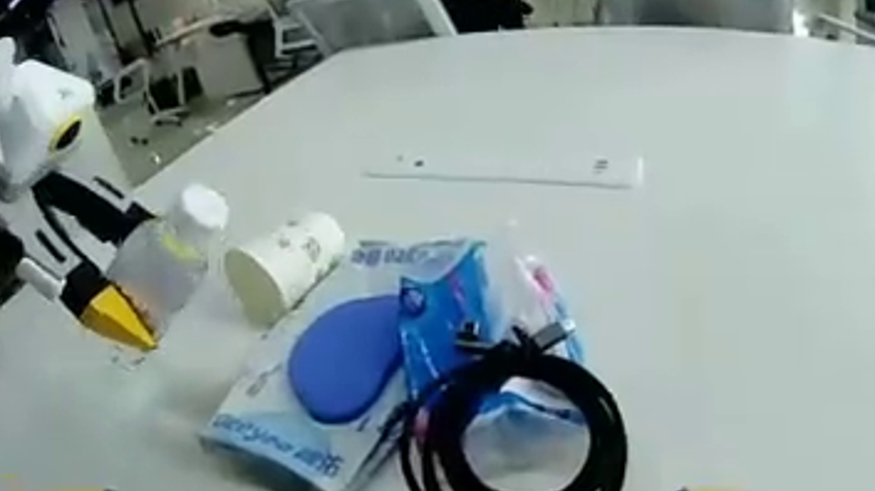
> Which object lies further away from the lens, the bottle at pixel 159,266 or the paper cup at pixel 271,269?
The paper cup
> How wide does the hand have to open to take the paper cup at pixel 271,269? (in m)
About 0.056m
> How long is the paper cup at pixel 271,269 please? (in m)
About 0.100m
